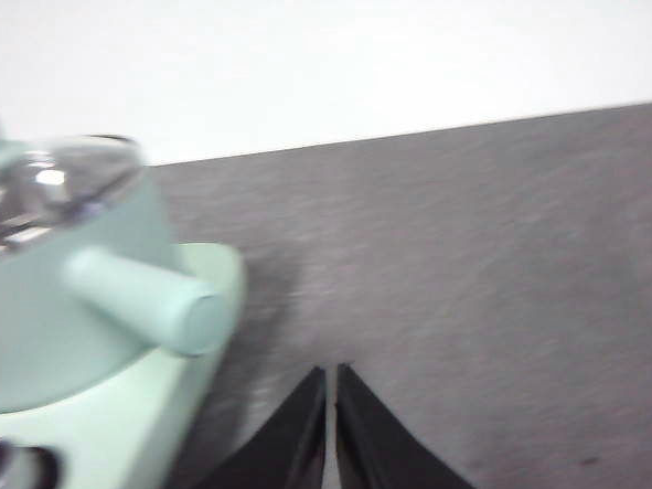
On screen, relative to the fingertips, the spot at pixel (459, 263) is higher.
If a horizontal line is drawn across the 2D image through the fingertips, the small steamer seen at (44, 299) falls above it.
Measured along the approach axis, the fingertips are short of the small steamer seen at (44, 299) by 4 inches.
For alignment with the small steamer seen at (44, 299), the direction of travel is left.
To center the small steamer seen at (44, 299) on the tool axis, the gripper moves 5 inches to the left and 1 inch down.
